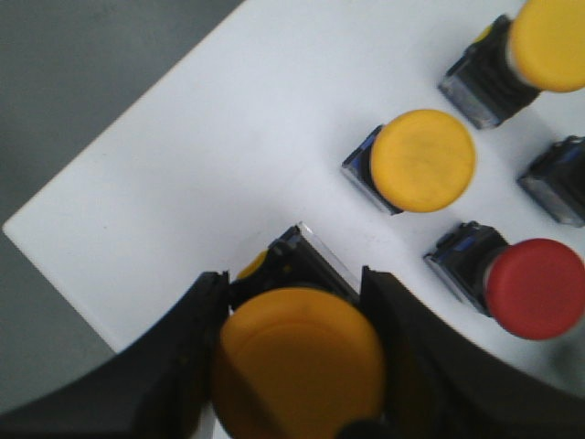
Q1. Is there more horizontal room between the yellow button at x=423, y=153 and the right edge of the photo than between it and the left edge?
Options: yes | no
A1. no

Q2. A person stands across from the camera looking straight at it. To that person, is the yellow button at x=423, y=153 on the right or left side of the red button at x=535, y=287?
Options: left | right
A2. right

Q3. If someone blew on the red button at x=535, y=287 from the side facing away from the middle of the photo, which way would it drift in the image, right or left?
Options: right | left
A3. left

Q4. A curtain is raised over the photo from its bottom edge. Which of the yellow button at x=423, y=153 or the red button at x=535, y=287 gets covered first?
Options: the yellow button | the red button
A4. the red button

